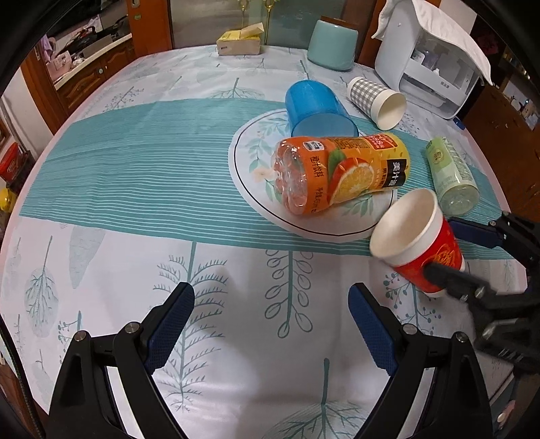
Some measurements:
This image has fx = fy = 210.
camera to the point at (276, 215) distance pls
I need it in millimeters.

181 millimeters or so.

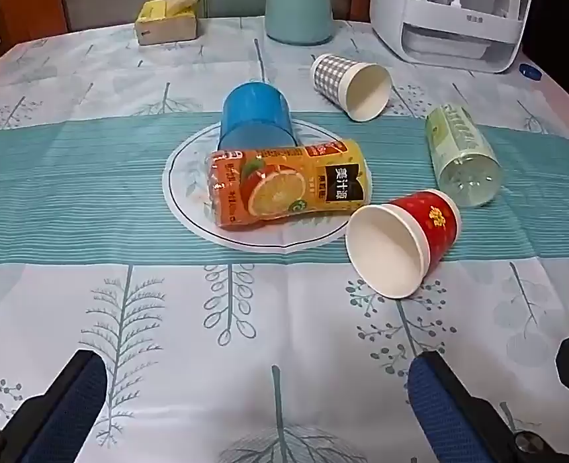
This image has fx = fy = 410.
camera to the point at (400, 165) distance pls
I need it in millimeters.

412 millimeters or so.

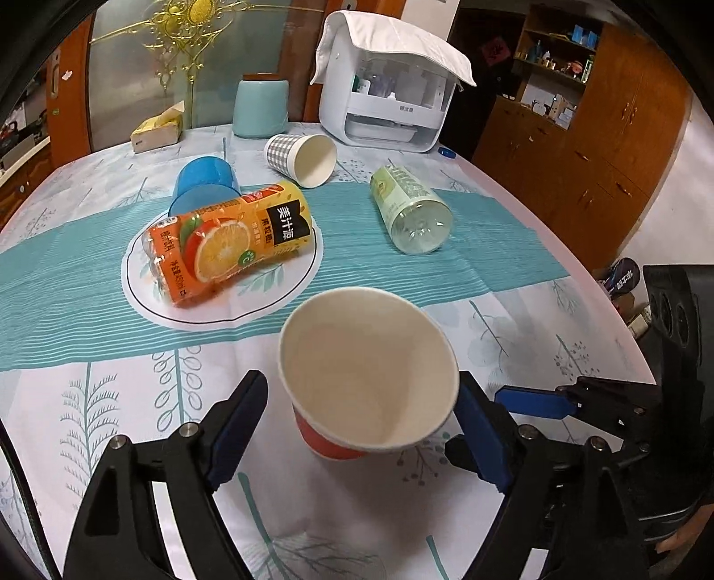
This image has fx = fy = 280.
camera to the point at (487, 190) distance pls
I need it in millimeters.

497 millimeters or so.

